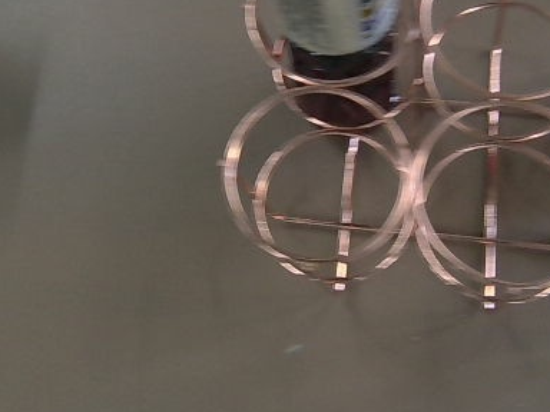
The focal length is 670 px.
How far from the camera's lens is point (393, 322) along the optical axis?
1.286ft

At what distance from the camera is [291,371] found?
0.395 meters

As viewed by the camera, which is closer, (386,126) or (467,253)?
(467,253)

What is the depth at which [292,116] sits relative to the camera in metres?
0.450

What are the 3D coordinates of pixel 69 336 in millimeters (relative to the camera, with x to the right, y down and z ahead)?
(-128, 81, 428)

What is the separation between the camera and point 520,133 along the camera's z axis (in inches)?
16.30

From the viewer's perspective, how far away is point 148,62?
48.4cm

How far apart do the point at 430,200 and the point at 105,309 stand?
0.705 feet

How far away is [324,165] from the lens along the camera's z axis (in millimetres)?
433

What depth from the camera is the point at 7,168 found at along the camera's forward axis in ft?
1.566

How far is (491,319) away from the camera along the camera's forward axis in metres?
0.382

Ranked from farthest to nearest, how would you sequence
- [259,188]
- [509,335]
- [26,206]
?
[26,206], [259,188], [509,335]

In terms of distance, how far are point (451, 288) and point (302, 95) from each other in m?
0.146

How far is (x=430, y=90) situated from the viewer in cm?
43.6

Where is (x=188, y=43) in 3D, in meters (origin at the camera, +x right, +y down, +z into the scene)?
(-0.062, -0.118, 0.483)

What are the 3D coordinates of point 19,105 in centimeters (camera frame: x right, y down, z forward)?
(-18.5, -7.3, 49.3)

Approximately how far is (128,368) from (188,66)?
20.9 cm

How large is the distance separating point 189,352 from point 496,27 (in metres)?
0.293

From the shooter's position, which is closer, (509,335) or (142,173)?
(509,335)

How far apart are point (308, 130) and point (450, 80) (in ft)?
0.330

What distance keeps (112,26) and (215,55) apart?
0.087 metres

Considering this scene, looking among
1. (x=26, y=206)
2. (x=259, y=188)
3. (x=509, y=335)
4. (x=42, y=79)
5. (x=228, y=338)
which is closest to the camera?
(x=509, y=335)

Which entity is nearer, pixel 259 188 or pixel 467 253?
pixel 467 253
